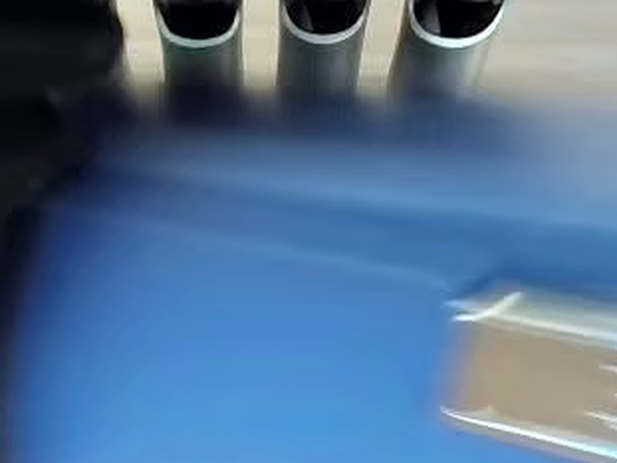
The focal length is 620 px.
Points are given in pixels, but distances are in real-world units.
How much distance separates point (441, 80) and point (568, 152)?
3.0 cm

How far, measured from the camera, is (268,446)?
10.4cm

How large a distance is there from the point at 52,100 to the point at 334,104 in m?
0.038

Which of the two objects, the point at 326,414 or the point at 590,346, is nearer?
the point at 590,346

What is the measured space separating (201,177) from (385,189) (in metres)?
0.022

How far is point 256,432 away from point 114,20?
6.7 centimetres

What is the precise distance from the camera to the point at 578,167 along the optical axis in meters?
0.078

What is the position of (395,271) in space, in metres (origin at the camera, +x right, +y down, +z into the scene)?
(0.009, 0.005, 0.075)

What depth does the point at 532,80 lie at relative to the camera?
182mm

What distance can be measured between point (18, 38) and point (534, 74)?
15.3cm

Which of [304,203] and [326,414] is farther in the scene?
[326,414]

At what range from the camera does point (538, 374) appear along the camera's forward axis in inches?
3.41

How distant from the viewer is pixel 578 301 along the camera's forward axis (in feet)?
0.238

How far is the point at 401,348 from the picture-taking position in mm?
89

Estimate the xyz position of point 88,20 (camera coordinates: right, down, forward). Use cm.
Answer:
(-2.4, -2.3, 6.6)

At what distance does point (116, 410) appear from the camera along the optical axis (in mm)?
105

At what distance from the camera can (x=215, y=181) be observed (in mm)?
77

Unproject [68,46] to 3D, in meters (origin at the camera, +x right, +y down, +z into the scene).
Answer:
(-0.026, -0.020, 0.065)

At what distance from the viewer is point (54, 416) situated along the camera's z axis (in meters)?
0.103
